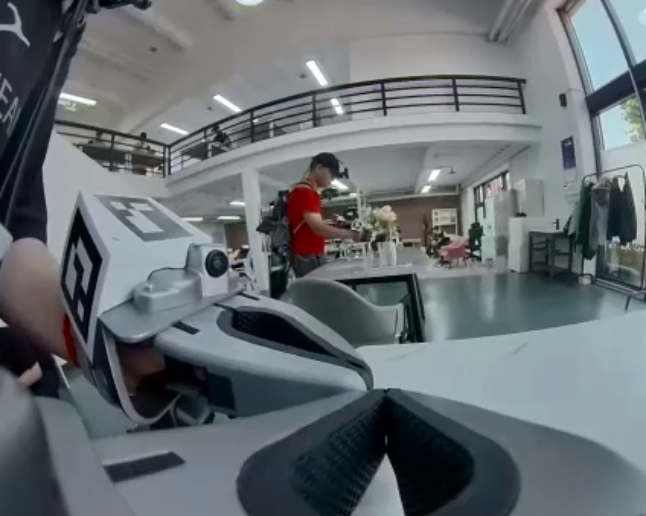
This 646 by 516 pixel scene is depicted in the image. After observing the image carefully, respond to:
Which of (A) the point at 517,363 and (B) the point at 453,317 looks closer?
(A) the point at 517,363

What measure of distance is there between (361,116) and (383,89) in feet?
2.140

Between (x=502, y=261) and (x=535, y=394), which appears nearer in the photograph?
(x=535, y=394)

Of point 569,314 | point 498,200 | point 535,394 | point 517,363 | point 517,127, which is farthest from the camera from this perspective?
point 498,200

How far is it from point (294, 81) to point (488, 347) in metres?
6.780

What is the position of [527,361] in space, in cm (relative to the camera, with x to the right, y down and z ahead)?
(24.4, 12.8, 19.0)

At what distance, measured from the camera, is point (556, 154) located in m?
2.260

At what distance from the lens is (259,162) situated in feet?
14.284

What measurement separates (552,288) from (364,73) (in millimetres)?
4981

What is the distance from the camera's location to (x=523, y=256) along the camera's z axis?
9.678 ft

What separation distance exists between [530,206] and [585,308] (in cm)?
236.9

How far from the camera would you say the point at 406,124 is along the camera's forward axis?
11.061 feet

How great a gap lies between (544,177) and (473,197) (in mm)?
2168

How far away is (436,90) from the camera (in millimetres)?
3405

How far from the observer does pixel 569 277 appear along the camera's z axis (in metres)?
2.199

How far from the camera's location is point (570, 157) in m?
1.953

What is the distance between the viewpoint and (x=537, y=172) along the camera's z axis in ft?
9.501

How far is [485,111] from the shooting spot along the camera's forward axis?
3.143m

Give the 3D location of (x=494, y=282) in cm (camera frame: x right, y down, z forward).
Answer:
(261.6, 34.9, 287.5)

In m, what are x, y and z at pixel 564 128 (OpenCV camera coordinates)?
(3.351, -2.093, 1.961)

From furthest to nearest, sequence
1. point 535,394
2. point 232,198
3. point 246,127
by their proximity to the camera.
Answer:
point 232,198 → point 246,127 → point 535,394

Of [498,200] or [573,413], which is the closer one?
[573,413]

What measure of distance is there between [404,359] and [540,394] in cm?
17.3
